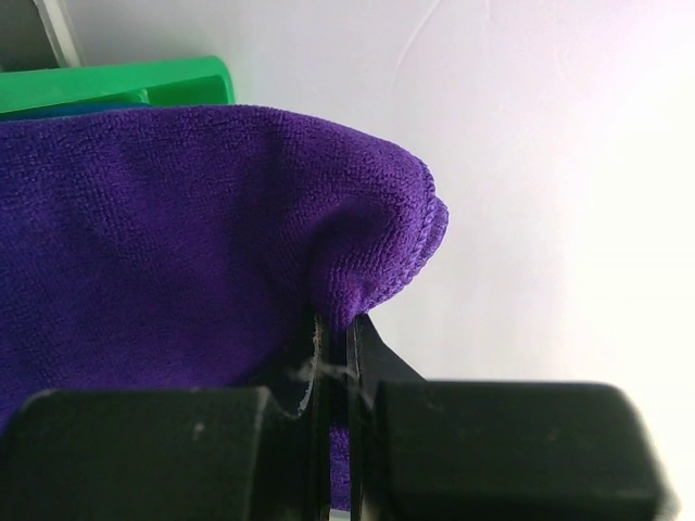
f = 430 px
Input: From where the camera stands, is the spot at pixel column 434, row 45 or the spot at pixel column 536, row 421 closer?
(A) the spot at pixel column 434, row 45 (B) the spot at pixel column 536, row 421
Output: B
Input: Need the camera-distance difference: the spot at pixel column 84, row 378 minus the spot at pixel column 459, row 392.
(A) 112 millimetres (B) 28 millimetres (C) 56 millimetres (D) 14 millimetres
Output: A
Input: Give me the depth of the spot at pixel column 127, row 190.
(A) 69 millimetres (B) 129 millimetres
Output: B
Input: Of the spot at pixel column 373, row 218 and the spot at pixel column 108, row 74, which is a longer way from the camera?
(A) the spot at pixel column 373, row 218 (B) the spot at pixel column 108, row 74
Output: B
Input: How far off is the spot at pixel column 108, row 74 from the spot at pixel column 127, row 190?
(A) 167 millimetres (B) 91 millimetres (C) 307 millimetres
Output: B
